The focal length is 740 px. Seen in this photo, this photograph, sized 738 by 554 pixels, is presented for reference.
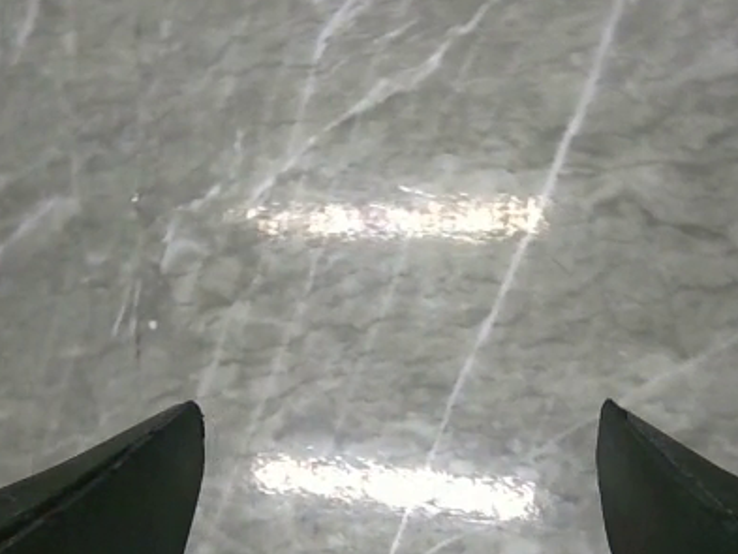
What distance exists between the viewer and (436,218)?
0.915ft

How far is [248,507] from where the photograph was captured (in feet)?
1.022

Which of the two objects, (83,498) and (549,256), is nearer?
(83,498)

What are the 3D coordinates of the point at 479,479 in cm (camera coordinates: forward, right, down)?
(27.0, 4.2, 7.6)

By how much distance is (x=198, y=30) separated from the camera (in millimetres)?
325

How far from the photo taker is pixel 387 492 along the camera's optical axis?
285 mm

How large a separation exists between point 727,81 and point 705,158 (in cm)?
2.6

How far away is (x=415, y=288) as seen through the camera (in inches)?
11.11

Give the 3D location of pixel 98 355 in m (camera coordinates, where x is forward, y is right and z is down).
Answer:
(0.346, -0.124, 0.037)

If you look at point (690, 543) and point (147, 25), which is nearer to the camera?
point (690, 543)

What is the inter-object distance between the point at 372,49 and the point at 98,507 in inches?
8.92

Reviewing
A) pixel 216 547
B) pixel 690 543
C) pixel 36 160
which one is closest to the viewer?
pixel 690 543

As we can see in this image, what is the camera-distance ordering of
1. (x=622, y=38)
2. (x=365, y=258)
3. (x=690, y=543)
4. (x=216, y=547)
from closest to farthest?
(x=690, y=543) → (x=622, y=38) → (x=365, y=258) → (x=216, y=547)

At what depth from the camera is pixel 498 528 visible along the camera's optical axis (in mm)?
266

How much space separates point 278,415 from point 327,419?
23 mm

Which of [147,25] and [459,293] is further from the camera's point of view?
[147,25]

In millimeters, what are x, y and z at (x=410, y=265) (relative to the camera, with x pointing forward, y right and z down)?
(283, 16, -4)

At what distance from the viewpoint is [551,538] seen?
25.8 centimetres

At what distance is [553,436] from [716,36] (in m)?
0.146

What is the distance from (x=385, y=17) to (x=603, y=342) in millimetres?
148

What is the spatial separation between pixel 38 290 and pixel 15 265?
0.018 meters

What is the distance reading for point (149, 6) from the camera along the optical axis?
33.6 cm

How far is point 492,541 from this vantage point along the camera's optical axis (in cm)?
26.7
